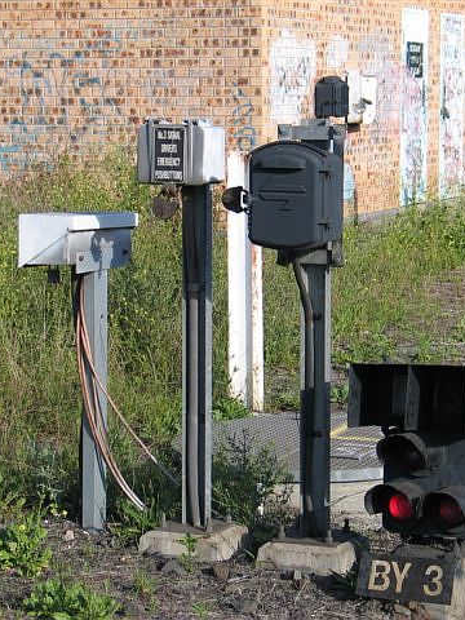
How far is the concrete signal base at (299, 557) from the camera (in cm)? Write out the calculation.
Opposite edges: (256, 554), (357, 559)
Physical span ≈ 39.0 cm
Apparent span = √((357 - 256)² + (559 - 554)²) = 101 px
Focal length ≈ 1410 px
Distance from the camera = focal length × physical span / apparent span = 1410 × 39.0 / 101 = 544.5 cm
